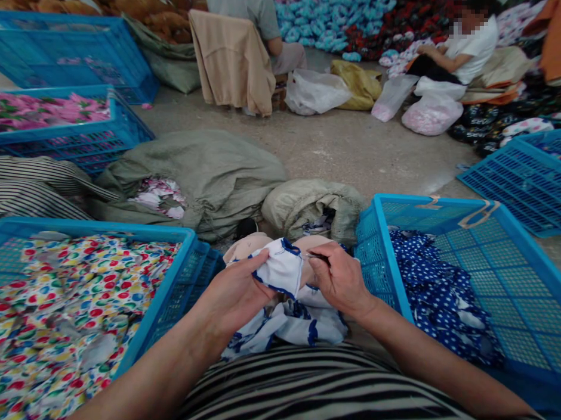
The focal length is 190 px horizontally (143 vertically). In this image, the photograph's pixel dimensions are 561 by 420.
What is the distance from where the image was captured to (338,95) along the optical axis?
147.4cm

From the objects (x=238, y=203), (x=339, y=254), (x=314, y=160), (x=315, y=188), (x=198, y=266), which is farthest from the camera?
(x=314, y=160)

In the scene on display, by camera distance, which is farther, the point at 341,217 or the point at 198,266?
the point at 341,217

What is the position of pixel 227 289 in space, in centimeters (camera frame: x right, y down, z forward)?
(-5.7, 11.4, 20.8)

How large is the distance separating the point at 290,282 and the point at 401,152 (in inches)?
66.88

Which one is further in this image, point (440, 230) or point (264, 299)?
point (440, 230)

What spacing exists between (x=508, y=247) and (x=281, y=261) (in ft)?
2.818

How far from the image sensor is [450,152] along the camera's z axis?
1461 millimetres

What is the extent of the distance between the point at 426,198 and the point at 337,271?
0.606 m

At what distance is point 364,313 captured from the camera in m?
0.228

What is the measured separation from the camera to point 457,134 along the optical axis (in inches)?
60.84

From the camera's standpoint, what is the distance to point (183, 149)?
0.973m

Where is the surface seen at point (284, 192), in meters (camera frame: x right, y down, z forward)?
(0.021, -0.099, 0.811)

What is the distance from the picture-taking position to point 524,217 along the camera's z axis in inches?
40.15

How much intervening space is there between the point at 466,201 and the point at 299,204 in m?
0.617

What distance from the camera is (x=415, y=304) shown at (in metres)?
0.528

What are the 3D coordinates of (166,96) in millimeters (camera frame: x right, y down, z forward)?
(-967, -1293, 1715)

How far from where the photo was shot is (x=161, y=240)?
63.7cm

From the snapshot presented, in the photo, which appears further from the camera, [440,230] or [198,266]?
[440,230]

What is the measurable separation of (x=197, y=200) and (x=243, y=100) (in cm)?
115.2

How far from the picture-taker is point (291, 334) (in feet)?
0.826

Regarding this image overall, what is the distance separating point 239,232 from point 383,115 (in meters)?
1.913

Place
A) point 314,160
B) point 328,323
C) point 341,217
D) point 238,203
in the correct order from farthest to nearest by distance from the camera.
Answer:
point 314,160 > point 238,203 > point 341,217 > point 328,323
